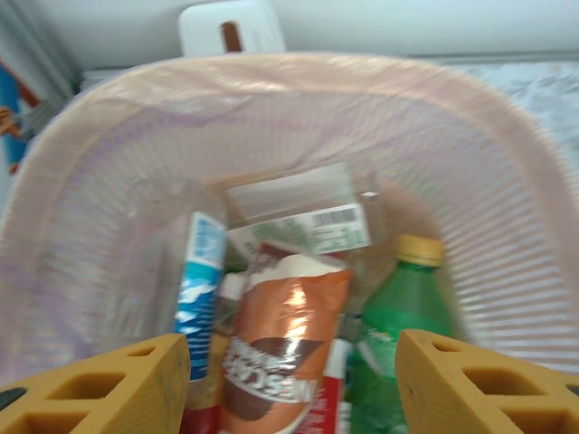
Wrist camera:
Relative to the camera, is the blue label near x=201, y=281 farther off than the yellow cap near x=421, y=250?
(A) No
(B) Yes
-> A
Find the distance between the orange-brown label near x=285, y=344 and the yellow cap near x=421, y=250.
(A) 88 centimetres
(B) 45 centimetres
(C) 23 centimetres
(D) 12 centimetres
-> D
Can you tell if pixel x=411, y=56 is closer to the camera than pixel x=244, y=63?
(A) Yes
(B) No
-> B
